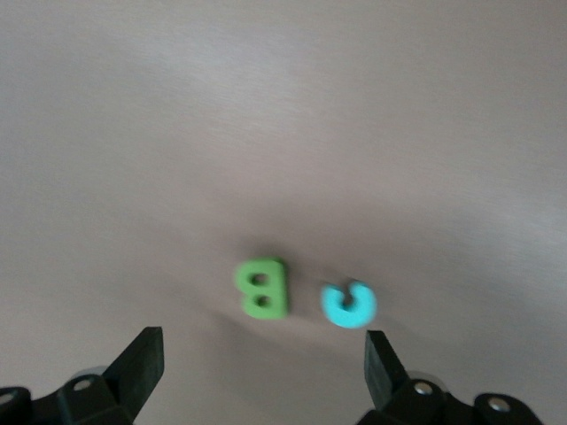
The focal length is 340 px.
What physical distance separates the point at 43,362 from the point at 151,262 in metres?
0.097

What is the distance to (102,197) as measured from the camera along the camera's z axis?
188 mm

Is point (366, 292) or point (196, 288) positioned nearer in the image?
point (366, 292)

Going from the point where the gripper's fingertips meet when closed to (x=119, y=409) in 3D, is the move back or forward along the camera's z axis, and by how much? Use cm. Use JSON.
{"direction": "back", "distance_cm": 7.2}

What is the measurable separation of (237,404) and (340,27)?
0.209m

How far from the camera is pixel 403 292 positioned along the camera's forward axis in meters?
0.178

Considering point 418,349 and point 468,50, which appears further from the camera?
point 418,349

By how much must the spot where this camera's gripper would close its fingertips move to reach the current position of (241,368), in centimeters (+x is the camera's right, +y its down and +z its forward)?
(-1.5, 2.4, 3.0)

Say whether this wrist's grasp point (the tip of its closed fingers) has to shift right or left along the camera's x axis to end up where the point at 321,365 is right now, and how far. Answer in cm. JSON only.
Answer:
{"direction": "right", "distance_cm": 3.0}

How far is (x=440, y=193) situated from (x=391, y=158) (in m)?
0.030

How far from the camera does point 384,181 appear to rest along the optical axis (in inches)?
6.73

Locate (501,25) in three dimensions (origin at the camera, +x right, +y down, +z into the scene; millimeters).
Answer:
(98, -87, 155)

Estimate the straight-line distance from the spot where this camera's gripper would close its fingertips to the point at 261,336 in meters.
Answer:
0.026

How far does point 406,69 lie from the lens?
0.533 ft

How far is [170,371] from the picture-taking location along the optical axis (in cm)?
19.9

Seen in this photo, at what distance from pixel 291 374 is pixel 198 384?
2.15 inches

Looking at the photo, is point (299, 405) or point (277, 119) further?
point (299, 405)

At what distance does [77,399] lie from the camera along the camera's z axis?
0.102 metres

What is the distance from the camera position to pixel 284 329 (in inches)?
7.40

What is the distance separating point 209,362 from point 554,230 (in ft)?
0.633

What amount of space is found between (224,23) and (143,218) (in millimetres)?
109

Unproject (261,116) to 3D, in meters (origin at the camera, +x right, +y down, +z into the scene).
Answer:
(-0.012, -0.050, 0.173)

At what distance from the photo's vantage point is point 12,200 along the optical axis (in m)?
0.193

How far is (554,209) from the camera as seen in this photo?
165mm

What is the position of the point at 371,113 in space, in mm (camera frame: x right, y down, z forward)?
(42, -50, 167)
